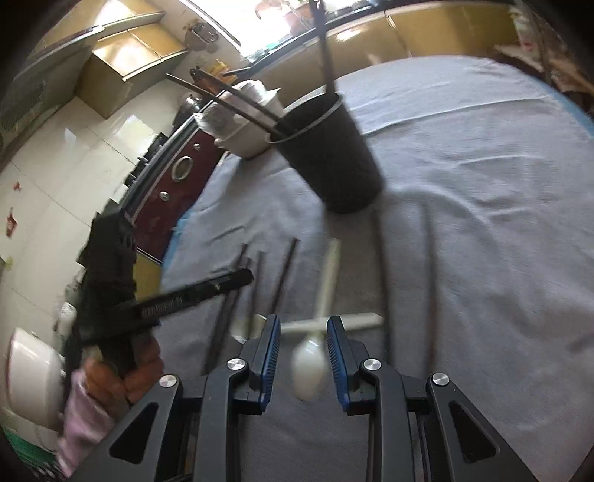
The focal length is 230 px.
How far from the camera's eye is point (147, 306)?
131 mm

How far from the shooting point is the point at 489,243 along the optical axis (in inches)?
5.04

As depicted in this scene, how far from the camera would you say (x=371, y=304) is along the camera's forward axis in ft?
0.550

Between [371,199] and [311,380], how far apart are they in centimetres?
17.4

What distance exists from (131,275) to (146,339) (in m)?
0.069

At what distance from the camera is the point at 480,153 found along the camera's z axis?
15.8 centimetres

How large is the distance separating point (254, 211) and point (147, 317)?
0.242 m

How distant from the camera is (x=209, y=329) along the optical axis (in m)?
0.271

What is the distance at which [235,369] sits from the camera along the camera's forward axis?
74 mm

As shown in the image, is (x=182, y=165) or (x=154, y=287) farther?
(x=182, y=165)

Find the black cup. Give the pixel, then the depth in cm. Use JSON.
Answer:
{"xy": [330, 156], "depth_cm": 17.0}

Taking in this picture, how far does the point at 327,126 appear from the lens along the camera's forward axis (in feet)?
0.489

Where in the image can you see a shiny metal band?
(316, 121)

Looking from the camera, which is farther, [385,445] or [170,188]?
[170,188]

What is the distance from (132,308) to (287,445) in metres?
0.161

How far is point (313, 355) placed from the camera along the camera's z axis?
0.550ft

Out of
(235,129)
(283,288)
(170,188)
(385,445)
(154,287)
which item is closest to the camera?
(385,445)

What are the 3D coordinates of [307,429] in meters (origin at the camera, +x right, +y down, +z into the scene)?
(0.005, 0.132, 0.143)

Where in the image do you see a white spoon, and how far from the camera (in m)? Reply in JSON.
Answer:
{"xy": [310, 365], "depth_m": 0.165}

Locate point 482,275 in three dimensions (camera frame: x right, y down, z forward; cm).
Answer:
(12.8, 1.0, 12.4)
